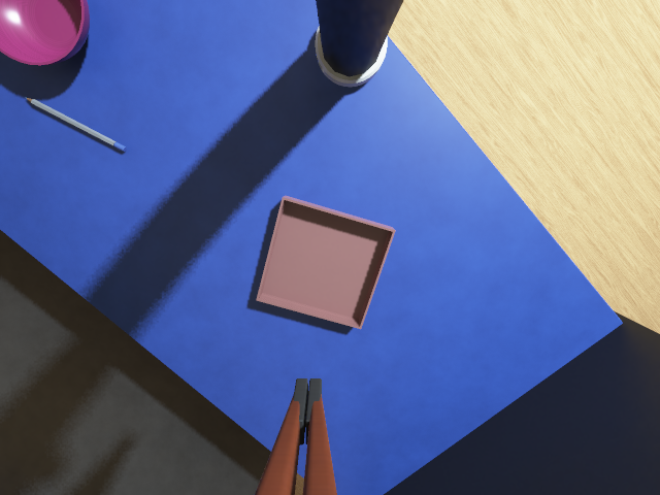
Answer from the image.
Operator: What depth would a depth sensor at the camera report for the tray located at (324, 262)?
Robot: 47.3 cm
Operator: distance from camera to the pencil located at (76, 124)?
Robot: 42.6 cm
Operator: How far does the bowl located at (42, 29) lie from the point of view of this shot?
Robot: 40.3 cm
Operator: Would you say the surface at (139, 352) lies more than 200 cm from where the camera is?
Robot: nope
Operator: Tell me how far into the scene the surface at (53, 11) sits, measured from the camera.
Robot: 39.8 cm
